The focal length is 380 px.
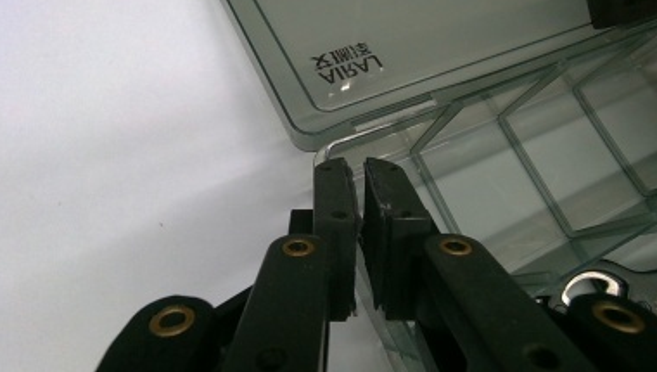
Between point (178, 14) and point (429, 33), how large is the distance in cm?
11.3

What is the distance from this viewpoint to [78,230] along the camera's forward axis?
128 millimetres

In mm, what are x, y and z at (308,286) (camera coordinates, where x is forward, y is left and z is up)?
(65, 3, -17)

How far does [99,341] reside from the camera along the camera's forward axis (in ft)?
0.390

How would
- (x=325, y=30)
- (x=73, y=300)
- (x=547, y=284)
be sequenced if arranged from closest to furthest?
(x=73, y=300)
(x=547, y=284)
(x=325, y=30)

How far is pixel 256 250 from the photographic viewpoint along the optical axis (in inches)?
5.38

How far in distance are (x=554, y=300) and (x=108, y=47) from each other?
20.2cm

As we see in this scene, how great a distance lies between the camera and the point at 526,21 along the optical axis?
191 mm

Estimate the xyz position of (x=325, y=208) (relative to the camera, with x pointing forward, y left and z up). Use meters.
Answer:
(0.087, 0.001, -0.005)

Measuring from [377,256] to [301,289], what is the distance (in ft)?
0.094

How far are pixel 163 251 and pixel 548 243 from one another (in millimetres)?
153

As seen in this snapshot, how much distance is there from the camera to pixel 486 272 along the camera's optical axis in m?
0.067

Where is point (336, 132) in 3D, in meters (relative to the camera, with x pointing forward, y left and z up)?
(0.101, -0.002, 0.014)

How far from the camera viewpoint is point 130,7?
15.9 centimetres

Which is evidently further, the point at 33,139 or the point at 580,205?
the point at 580,205

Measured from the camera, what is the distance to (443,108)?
12.5 cm

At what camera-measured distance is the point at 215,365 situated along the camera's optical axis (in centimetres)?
6.3

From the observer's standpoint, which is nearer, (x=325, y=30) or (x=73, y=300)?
(x=73, y=300)

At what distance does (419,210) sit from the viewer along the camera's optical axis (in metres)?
0.084

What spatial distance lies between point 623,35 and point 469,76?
0.059 metres

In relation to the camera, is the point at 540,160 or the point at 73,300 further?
the point at 540,160

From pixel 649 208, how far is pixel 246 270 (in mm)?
181

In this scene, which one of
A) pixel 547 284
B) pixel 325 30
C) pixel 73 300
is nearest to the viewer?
pixel 73 300
